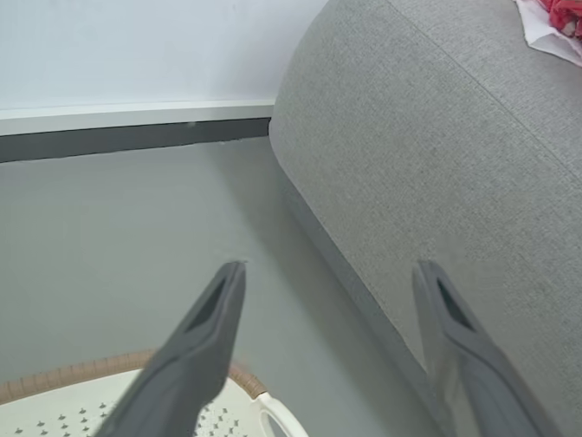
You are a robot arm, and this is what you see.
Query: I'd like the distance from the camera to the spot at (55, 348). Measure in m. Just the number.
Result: 0.403
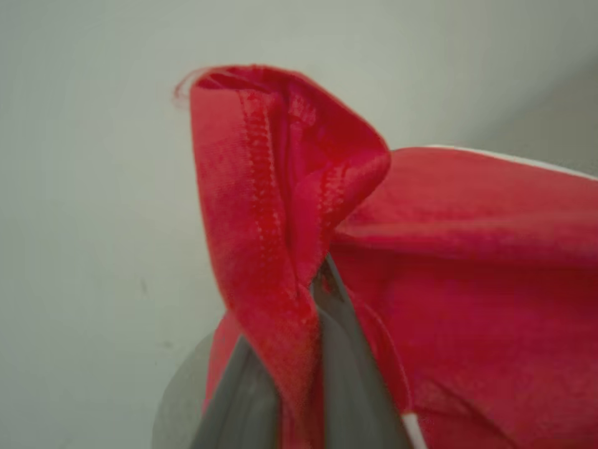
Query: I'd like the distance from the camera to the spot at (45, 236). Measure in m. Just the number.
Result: 0.311
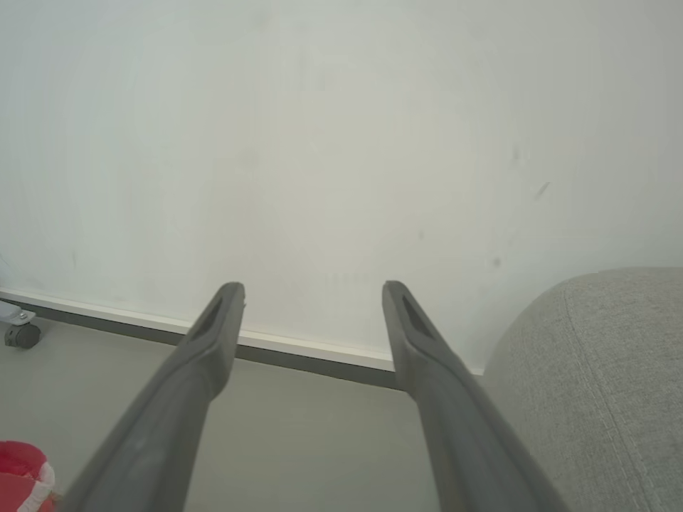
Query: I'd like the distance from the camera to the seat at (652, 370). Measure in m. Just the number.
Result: 0.178
